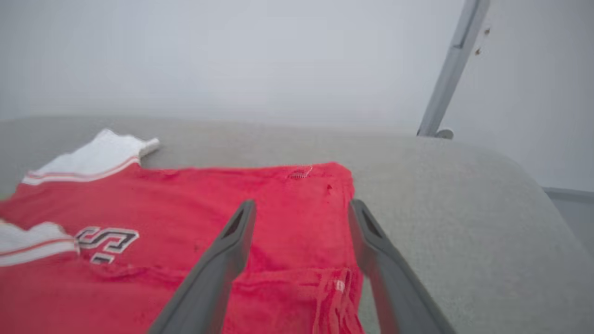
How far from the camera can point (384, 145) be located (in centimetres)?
35.0

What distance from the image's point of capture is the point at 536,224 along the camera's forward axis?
9.51 inches

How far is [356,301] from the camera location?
0.18m

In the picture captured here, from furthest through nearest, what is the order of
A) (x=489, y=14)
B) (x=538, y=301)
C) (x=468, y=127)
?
(x=468, y=127) → (x=489, y=14) → (x=538, y=301)

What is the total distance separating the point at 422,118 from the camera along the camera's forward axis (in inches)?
20.76

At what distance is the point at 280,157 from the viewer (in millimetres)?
325

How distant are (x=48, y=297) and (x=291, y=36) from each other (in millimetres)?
499

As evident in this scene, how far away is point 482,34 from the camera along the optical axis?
0.41 m

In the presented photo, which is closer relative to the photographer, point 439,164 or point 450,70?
point 439,164

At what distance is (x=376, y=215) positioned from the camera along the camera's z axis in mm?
248

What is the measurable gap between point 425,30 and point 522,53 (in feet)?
0.65

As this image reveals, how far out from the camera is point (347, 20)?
1.374 ft

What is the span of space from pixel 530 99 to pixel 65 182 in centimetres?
85.4

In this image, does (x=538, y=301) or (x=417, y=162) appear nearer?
(x=538, y=301)

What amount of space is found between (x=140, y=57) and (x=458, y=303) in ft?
2.33

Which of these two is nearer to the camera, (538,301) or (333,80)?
(538,301)

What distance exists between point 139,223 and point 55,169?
8.12 inches

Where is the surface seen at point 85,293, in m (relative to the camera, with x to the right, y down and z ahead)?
(-0.175, 0.105, 0.180)

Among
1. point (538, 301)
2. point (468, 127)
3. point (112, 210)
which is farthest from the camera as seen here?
point (468, 127)

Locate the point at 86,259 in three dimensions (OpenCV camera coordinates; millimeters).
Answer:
(-196, 86, 204)

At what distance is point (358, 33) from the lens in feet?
1.42

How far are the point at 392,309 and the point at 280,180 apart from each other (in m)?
0.22

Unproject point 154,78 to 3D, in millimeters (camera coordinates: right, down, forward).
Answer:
(-351, -219, 554)
